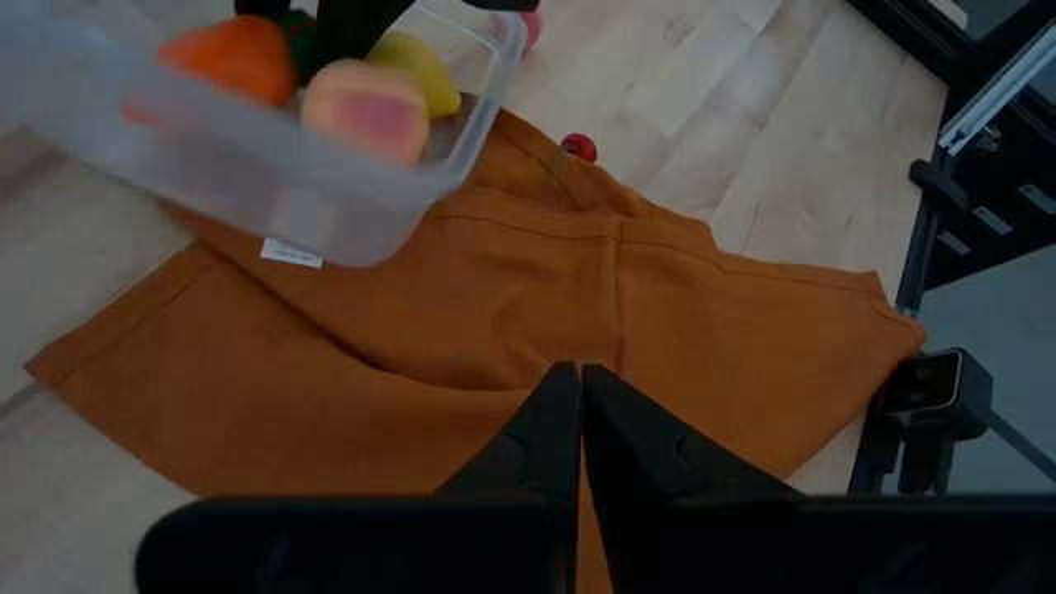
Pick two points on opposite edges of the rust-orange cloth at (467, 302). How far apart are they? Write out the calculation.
Actual size: about 45.0 cm
Endpoints: (91, 320), (879, 284)
Size in pixels = sqrt((879 - 91)^2 + (320 - 284)^2) = 789 px
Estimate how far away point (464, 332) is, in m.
0.242
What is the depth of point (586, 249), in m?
0.288
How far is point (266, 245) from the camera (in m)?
0.235
